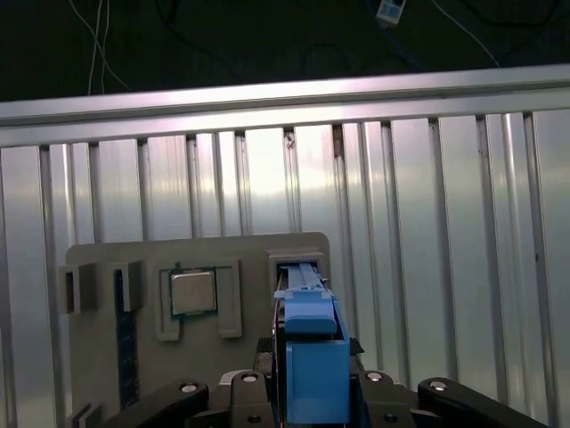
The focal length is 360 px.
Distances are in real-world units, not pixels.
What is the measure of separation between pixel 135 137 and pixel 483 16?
4.273 feet

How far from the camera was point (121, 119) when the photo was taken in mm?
287

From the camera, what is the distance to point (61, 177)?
0.939ft

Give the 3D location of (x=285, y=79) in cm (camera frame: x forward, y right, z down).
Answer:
(112.9, 0.8, -44.2)

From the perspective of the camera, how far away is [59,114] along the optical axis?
28.4 centimetres

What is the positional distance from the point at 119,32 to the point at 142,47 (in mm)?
91

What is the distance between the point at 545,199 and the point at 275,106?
0.785 feet

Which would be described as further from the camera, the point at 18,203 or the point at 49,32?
the point at 49,32

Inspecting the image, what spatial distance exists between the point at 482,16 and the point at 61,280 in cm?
140.0

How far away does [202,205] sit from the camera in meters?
0.288

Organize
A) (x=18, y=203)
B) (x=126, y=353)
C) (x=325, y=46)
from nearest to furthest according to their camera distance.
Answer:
(x=126, y=353) < (x=18, y=203) < (x=325, y=46)

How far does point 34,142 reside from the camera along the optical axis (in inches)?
11.23

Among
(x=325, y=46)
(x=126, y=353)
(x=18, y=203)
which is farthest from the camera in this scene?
(x=325, y=46)

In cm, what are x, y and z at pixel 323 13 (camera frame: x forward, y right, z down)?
(112.7, 13.1, -65.5)

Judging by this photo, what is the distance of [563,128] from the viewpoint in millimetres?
294

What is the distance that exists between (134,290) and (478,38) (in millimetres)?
1327

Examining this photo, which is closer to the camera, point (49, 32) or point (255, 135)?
point (255, 135)

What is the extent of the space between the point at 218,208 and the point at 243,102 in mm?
89

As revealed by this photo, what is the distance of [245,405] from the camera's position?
0.311 feet

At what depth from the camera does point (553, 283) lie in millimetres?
292

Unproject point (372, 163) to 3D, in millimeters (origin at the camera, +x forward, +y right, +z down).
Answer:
(291, 74, -45)

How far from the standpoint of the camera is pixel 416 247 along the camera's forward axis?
291 millimetres
